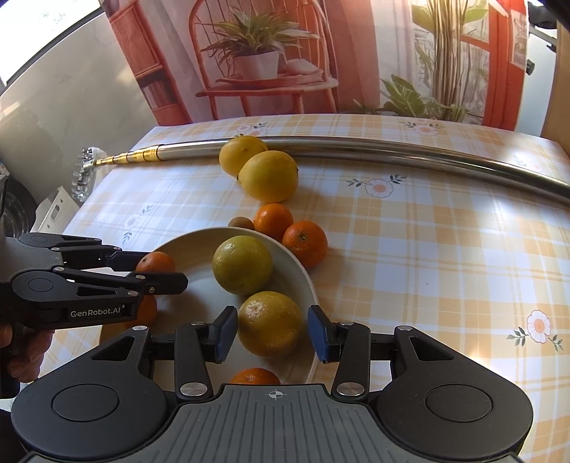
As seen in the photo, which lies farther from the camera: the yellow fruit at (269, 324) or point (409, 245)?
Point (409, 245)

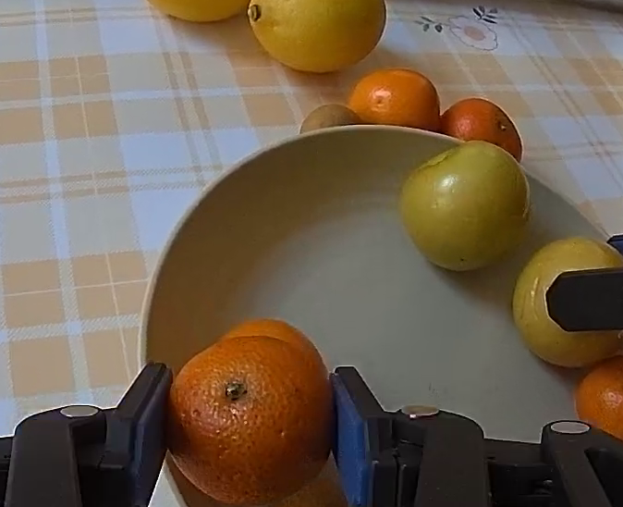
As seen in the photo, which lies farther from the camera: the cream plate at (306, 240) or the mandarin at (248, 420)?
The cream plate

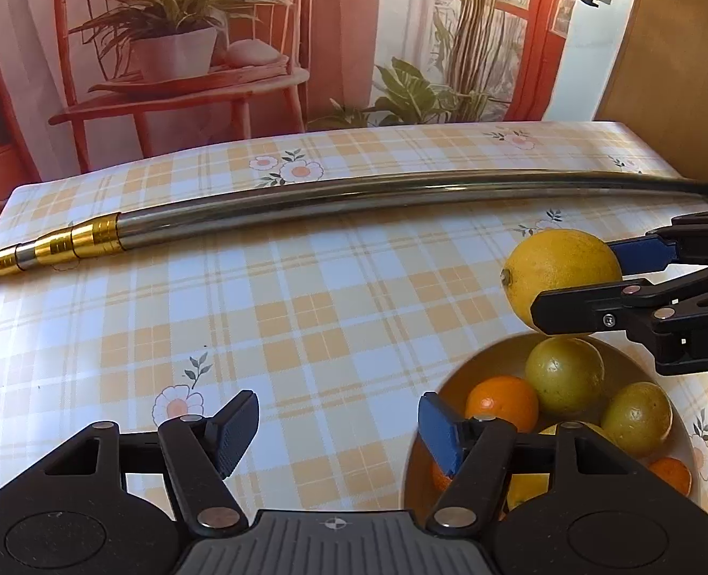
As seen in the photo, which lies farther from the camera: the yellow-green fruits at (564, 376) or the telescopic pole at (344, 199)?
The telescopic pole

